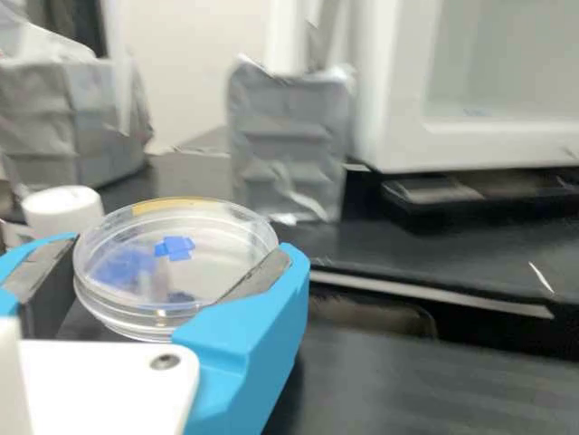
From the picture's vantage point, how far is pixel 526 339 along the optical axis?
239 millimetres

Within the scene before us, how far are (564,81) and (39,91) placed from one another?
531mm

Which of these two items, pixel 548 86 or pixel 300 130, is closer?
pixel 300 130

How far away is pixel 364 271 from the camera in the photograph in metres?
0.261

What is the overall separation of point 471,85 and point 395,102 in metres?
0.327

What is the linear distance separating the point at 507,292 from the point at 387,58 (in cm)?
18.2

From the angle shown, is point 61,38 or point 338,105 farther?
point 61,38

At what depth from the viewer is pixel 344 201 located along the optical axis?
0.373m

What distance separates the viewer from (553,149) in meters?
0.365

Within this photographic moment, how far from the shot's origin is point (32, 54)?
0.367 m

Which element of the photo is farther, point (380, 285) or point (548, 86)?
point (548, 86)

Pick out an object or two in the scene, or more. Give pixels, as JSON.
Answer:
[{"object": "petri dish", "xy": [177, 249]}]

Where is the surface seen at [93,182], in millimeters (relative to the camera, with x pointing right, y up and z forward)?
(-197, 34, 392)

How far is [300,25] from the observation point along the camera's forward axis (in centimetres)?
29.7

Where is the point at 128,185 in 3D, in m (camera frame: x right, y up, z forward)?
(-0.175, 0.034, 0.422)

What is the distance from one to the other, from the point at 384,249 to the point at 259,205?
4.21 inches

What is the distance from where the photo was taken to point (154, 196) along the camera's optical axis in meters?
0.395

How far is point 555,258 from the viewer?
276 mm
